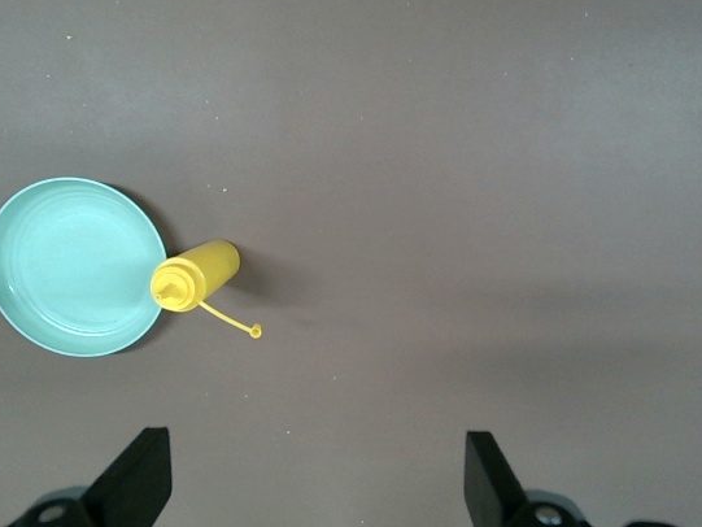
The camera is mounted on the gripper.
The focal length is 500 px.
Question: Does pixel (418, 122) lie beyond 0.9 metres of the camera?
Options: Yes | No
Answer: No

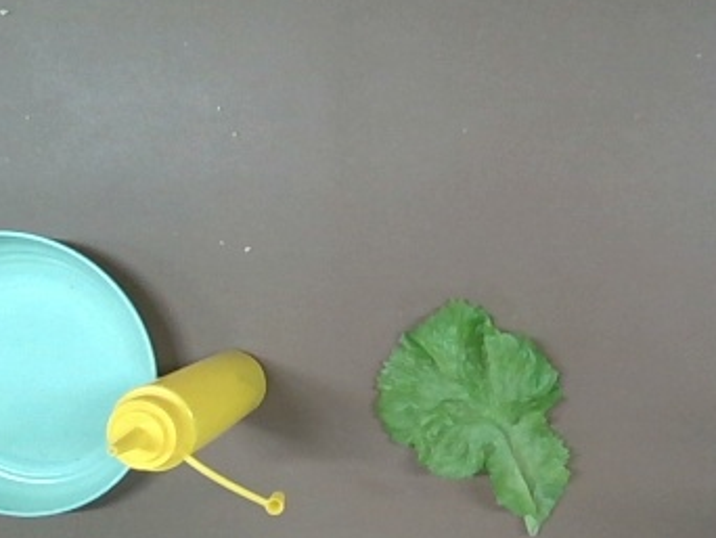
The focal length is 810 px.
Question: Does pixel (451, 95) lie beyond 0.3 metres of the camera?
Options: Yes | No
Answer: Yes

